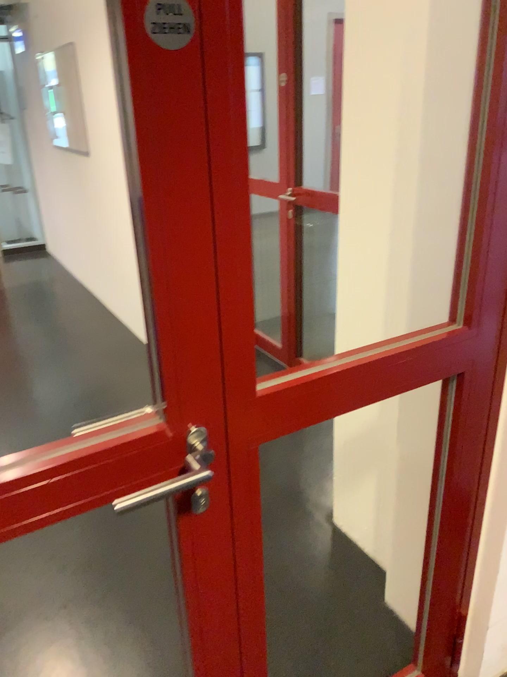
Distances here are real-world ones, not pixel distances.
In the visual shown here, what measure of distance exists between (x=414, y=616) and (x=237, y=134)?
1.34 m

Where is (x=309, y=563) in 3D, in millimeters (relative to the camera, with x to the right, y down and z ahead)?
(202, 827, 2004)

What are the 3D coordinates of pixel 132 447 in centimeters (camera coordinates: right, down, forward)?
(-17, 17, 81)

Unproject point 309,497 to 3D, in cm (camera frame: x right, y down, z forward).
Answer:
(23, 68, 232)

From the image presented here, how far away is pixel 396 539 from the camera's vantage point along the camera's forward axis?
1.70 metres

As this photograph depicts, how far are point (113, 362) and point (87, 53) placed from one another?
2.12 m

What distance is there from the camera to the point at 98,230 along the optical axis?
13.8ft

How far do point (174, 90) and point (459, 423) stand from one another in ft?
2.96

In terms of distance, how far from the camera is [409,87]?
1.34 metres

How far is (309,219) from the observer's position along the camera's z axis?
3072 millimetres

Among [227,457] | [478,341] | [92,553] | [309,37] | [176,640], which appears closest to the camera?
[227,457]

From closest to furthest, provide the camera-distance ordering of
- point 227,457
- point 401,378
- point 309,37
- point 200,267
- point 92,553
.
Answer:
point 200,267 < point 227,457 < point 401,378 < point 92,553 < point 309,37

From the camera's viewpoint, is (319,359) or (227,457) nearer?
(227,457)

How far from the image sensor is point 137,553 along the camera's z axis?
2.09m

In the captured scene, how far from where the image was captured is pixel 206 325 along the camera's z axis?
80cm

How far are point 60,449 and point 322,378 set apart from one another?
42cm

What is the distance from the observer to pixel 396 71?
146cm

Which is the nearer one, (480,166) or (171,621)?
(480,166)

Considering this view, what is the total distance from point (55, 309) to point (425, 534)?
3.83 metres

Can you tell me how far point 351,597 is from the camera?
6.06 ft

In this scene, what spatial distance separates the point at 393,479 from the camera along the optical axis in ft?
5.74

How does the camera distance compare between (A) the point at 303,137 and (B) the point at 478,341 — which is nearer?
(B) the point at 478,341

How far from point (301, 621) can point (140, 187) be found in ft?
5.12
